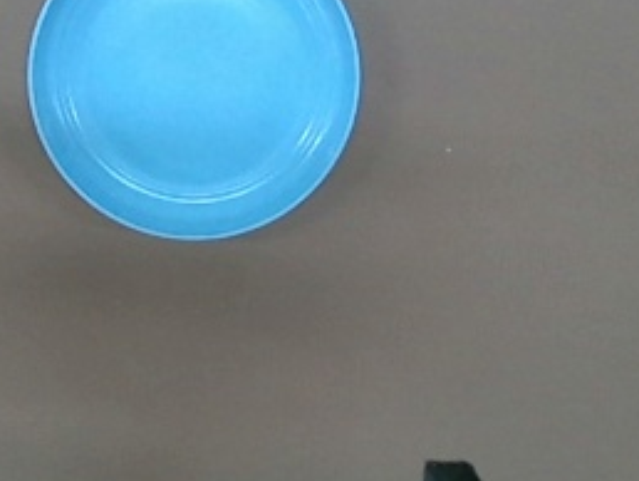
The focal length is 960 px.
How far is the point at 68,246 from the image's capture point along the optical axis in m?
0.606

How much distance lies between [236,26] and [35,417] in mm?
294

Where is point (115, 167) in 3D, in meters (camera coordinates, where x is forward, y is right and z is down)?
(0.581, -0.126, -0.045)

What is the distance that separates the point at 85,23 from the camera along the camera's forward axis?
552 mm

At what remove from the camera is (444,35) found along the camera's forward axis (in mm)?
593

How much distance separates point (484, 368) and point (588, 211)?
124 mm

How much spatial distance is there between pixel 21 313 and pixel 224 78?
20.4 cm

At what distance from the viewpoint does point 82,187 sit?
571mm

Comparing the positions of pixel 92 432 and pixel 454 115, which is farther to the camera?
pixel 92 432

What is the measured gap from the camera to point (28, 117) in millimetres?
577

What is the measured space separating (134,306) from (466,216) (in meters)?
0.221

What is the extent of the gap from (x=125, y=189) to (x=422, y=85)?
0.640 feet

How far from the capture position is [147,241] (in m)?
0.612

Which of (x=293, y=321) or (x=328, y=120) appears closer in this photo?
(x=328, y=120)

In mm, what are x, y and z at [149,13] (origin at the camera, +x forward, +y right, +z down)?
(559, -102, -136)

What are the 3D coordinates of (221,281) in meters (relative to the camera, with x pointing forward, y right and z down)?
(0.627, -0.064, 0.026)

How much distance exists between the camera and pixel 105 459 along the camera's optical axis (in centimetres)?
65.9

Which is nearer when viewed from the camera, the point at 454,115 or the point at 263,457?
the point at 454,115

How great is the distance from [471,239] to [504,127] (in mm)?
75

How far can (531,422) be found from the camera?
0.688 m

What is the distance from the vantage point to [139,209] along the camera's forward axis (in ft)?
1.922
